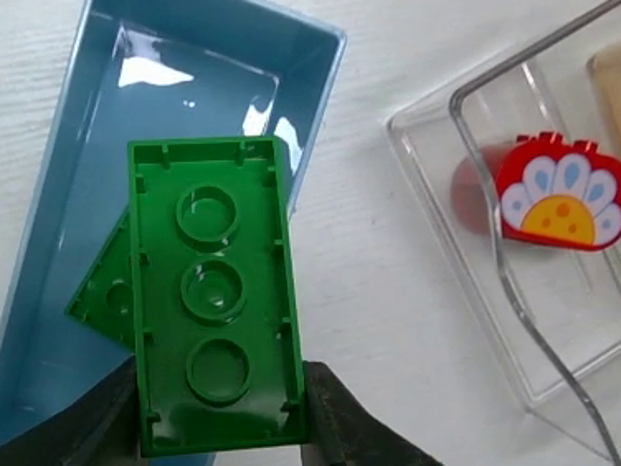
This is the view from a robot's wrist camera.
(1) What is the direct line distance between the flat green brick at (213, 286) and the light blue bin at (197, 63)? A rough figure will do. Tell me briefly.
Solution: About 15 cm, straight-line.
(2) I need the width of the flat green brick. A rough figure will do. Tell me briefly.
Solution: Around 3 cm across.
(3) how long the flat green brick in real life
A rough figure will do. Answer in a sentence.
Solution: It's 6 cm long.
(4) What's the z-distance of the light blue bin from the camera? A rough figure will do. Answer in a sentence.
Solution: Its depth is about 25 cm.
